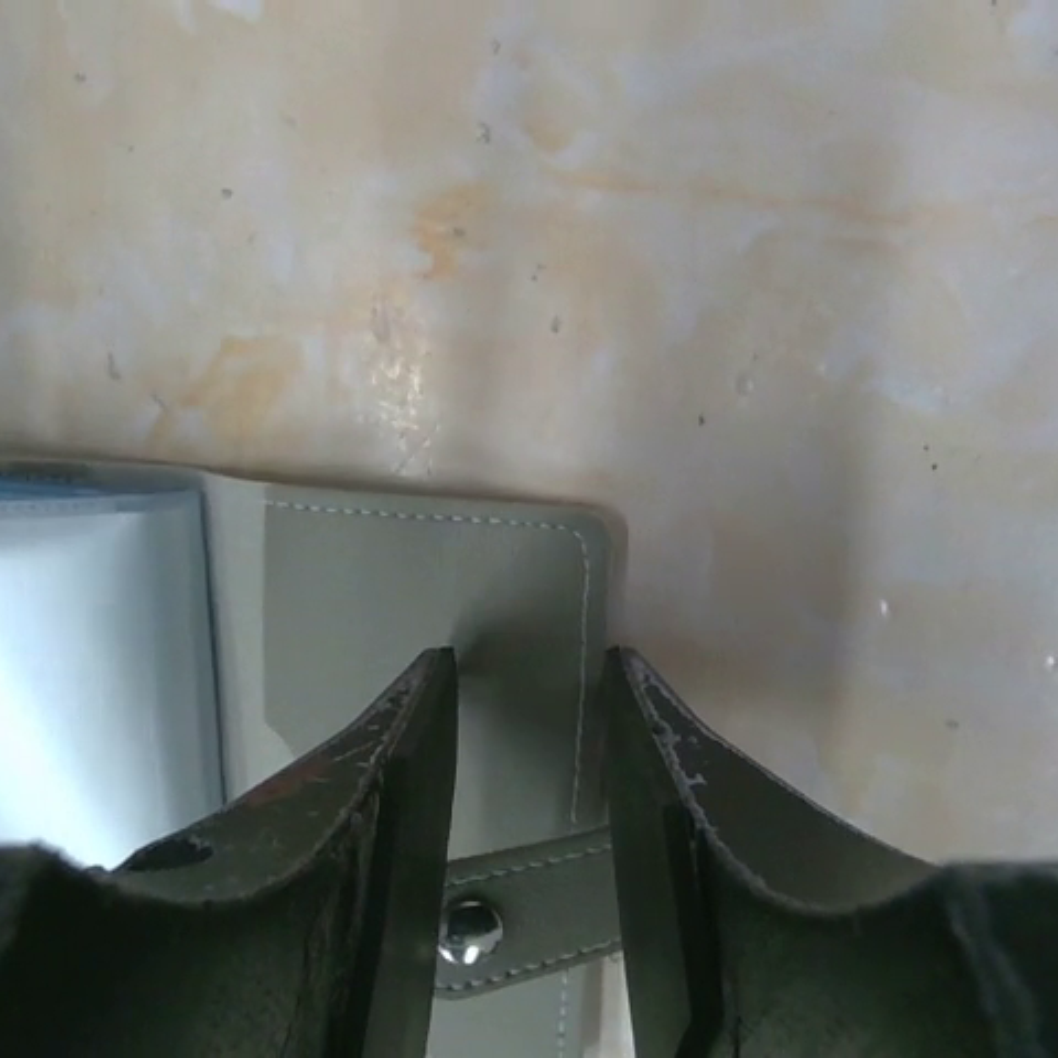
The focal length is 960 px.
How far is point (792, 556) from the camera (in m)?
0.139
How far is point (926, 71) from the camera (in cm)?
12.1
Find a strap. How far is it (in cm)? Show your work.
Position in the image: (536, 937)
Endpoints: (509, 849), (537, 974)
Apparent size = sqrt((537 - 509)^2 + (974 - 849)^2) = 128 px
Actual size ≈ 2.2 cm
Depth = focal length * actual size / apparent size = 960 * 2.2 / 128 = 16.5 cm
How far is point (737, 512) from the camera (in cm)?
14.0
